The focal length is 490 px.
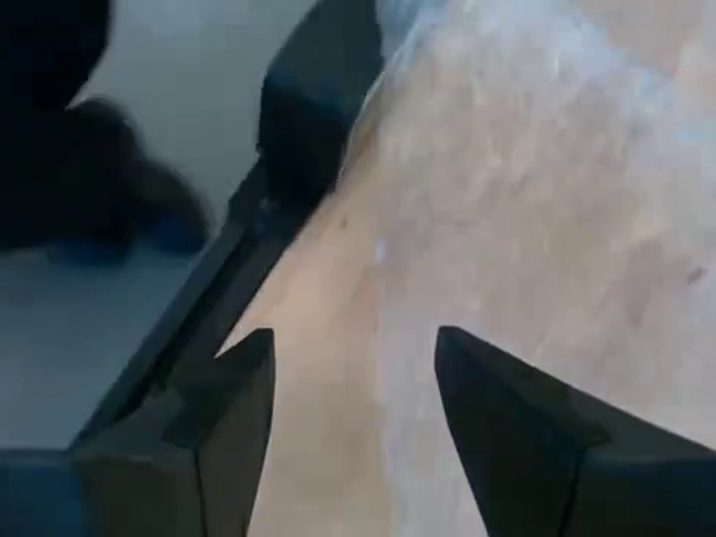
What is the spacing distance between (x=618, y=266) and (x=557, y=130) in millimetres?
56

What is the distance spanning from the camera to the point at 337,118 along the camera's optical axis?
11.8cm

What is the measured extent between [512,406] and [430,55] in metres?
0.148

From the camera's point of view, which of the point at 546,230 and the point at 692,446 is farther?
the point at 546,230

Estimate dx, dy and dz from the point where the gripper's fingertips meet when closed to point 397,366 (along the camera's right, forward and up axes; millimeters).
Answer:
(10, 42, -11)

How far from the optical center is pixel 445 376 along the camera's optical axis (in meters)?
0.103

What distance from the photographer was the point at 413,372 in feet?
0.498

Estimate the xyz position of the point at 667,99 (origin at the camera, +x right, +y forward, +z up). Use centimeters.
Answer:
(12.9, 21.2, 7.1)

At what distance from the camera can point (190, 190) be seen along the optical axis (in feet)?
0.505

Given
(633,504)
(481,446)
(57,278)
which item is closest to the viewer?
(633,504)

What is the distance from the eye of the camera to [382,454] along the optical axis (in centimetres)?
14.3

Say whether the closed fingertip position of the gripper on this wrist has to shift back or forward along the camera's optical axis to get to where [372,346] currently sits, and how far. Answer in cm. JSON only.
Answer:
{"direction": "forward", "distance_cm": 4.1}

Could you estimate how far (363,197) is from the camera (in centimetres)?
16.2

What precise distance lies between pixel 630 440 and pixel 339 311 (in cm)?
9.6

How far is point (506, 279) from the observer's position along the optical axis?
169mm

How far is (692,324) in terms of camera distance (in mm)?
185

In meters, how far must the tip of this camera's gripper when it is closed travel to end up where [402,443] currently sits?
0.050

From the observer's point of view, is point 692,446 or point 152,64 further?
point 152,64

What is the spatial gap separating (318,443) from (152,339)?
0.188 feet

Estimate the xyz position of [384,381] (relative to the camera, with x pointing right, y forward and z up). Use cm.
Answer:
(0.8, 14.9, -3.4)

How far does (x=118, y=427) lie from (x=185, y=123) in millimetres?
124

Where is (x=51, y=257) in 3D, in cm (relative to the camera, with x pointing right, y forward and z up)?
(-9.5, 14.3, 0.3)

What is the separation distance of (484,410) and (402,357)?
6.7cm

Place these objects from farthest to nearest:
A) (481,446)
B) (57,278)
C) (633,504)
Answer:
(57,278), (481,446), (633,504)

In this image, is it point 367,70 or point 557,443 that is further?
point 367,70

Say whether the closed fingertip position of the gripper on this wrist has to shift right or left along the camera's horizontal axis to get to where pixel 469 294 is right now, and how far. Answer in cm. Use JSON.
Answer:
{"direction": "right", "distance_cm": 3.4}

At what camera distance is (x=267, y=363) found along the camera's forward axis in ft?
0.288
